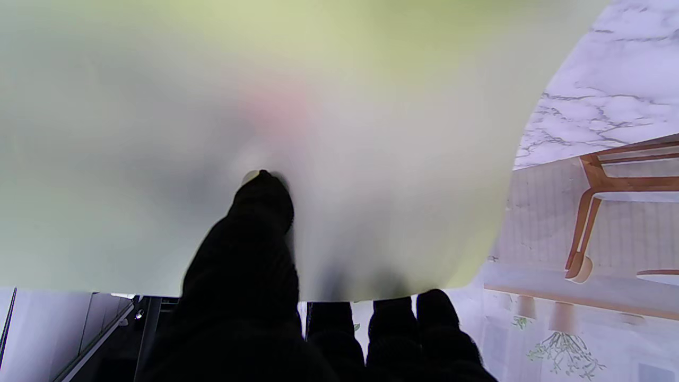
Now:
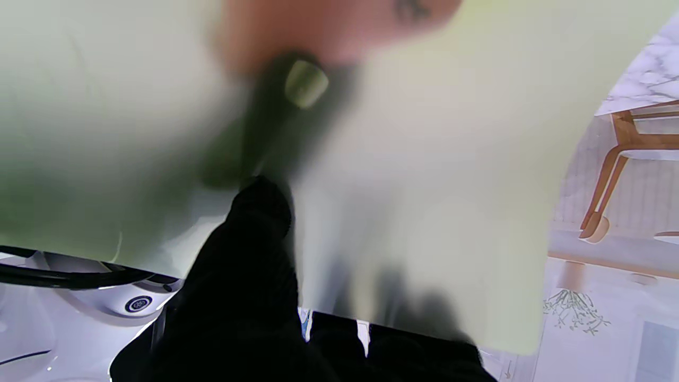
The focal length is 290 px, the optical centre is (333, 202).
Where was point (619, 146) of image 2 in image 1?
[591, 188]
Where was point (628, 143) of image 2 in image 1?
[599, 186]
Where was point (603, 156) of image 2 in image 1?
[578, 198]
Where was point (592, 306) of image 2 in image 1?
[585, 349]
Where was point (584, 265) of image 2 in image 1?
[573, 306]
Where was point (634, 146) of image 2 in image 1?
[605, 188]
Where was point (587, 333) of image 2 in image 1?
[583, 378]
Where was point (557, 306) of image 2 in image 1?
[551, 350]
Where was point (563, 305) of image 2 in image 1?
[557, 349]
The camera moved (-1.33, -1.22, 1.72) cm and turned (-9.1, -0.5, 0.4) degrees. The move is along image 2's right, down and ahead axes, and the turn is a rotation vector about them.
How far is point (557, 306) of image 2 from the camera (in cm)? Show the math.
In image 1: (551, 350)
Lens distortion: small
Without the rotation = (551, 350) rotated by (9.1, 0.5, -0.4) degrees = (542, 295)
Disparity in x = 542 - 557 = -15 px
Pixels from centre = 542 - 333 = 209 px
Depth = (focal length × move right - pixels from centre × move ahead) / disparity = (290 × (-1.33) - 209 × 1.72) / (-15) = (-385.7 - 359.48) / (-15) = -745.18 / (-15) = 49.7 cm
